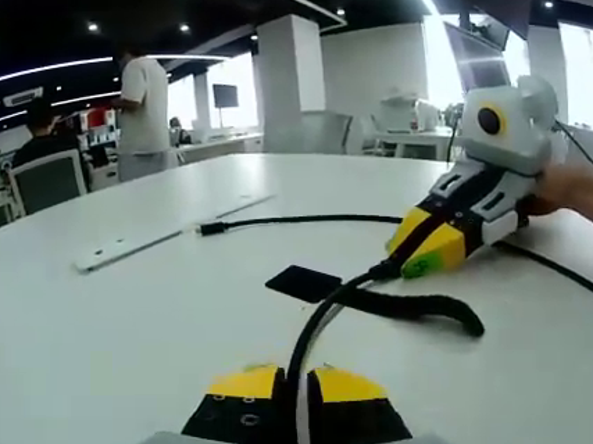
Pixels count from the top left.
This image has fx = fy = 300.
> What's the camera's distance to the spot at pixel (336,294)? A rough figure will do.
0.18 meters.
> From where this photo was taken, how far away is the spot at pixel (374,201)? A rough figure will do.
0.37 meters.
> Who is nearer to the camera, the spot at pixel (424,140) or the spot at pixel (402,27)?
The spot at pixel (424,140).
